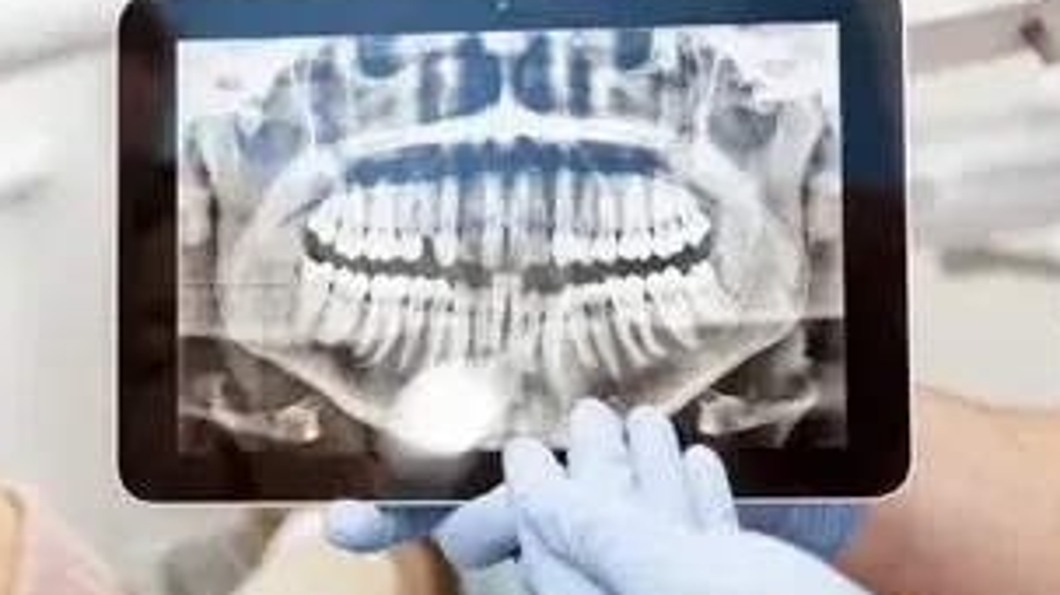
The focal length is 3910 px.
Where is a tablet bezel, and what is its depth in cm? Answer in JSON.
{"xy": [564, 12], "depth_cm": 130.8}
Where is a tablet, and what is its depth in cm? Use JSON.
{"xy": [512, 232], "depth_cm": 132.6}
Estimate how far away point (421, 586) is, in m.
1.596
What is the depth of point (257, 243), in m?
1.323
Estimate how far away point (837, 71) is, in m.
1.309
